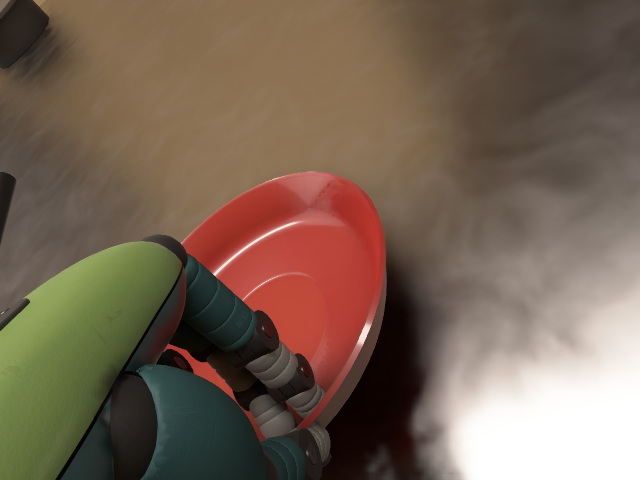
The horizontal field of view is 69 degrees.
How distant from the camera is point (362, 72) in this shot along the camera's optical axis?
35.5cm

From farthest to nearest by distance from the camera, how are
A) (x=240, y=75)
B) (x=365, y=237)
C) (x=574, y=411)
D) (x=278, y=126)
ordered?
1. (x=240, y=75)
2. (x=278, y=126)
3. (x=365, y=237)
4. (x=574, y=411)

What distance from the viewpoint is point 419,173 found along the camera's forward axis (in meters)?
0.277

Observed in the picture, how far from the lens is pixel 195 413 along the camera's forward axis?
9.5 cm

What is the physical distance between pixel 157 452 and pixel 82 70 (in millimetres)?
798

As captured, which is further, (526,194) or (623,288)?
(526,194)

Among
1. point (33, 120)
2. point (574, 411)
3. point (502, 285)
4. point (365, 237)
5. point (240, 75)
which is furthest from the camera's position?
point (33, 120)

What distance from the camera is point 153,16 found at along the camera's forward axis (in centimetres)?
68.7

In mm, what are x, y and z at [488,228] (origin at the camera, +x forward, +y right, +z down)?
(236, 85, -6)

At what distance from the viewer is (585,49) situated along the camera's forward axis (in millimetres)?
259

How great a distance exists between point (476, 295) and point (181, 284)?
0.487ft

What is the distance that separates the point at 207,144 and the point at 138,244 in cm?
31.2

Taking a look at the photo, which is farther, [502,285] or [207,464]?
[502,285]

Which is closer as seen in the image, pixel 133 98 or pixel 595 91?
pixel 595 91

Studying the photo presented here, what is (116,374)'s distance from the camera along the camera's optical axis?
90 mm

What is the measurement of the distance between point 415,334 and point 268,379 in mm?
88

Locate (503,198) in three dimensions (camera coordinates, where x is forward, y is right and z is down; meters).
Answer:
(0.240, 0.094, -0.021)

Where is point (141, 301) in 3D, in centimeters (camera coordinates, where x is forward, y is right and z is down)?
(10.7, -4.1, 1.4)

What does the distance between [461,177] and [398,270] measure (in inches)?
2.50

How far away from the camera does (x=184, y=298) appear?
124 mm

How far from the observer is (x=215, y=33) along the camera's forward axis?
0.537 m

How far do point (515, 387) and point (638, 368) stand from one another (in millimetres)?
45

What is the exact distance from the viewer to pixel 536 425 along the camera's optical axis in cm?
18.3
